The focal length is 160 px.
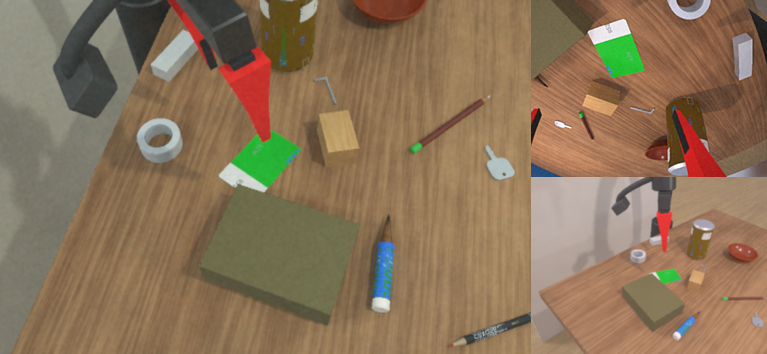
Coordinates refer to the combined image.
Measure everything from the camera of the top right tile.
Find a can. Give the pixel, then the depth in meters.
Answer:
[674, 145], 0.235 meters

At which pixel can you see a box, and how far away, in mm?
[539, 25], 142 mm

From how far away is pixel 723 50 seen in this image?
0.223 metres

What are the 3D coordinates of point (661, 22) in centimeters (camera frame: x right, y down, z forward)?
(1.9, -8.0, 19.1)

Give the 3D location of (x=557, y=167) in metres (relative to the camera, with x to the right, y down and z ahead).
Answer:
(-0.450, 0.446, 0.710)

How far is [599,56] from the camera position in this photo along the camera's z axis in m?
0.222

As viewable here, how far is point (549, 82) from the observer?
0.259 metres

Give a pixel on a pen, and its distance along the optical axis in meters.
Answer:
(586,125), 0.346 meters

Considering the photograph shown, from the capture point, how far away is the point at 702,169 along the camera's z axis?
0.089 m

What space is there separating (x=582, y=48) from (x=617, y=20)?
68mm

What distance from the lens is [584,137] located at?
408 mm

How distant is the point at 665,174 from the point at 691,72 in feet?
1.869

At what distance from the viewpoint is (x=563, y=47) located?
0.166 meters

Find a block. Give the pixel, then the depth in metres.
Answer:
(601, 98), 0.244 metres

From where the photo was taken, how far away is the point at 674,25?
7.66 inches

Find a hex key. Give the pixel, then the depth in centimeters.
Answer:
(642, 110), 31.0 centimeters

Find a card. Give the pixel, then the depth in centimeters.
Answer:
(616, 48), 21.4 centimeters

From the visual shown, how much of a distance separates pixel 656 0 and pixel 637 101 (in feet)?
0.582

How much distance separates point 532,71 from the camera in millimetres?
190
